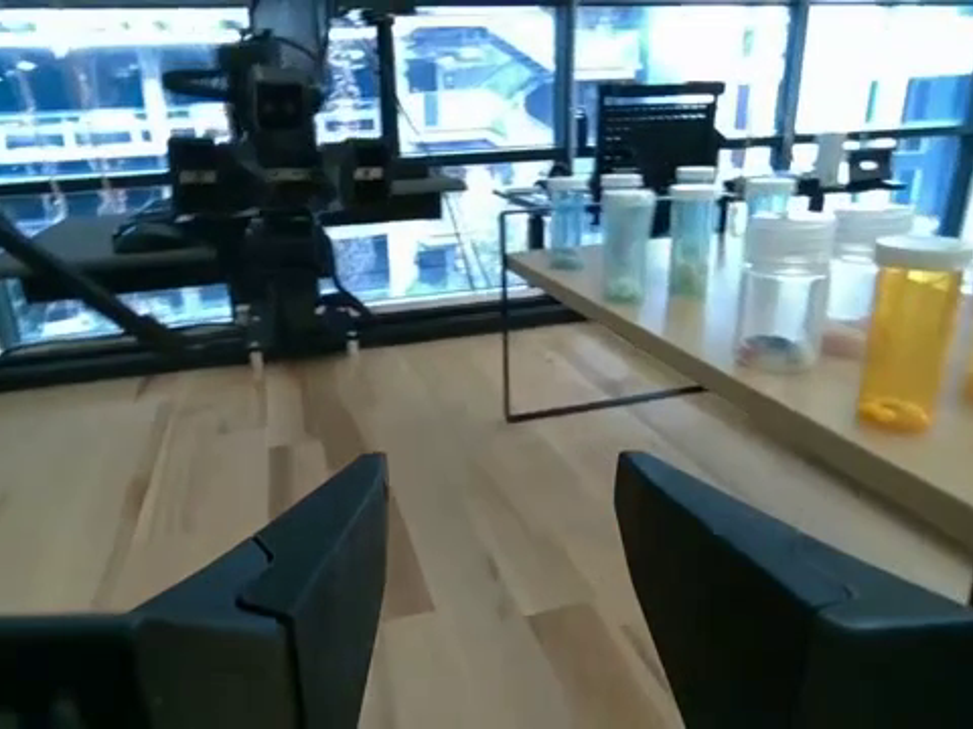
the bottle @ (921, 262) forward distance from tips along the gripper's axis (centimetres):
10
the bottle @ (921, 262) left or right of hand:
right
